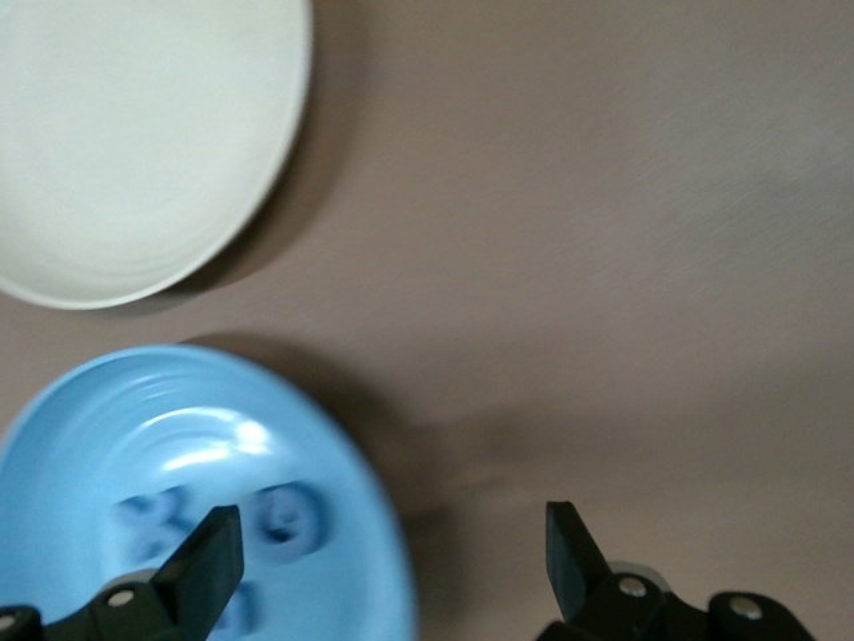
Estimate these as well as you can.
how far to the blue plate at pixel (150,437) from gripper tips in each direction
Round it. -> left 11 cm, up 0 cm, forward 7 cm
Forward distance along the gripper's pointing direction, fingertips to the pale plate at pixel (150,112)? Round it. -> 8 cm
Compute the lateral displacement of the pale plate at pixel (150,112) from the center of the fingertips. Round it. -> left 11 cm
Is moving up or moving down in the wrist cam view what aims the gripper at the pale plate at pixel (150,112)? -> up
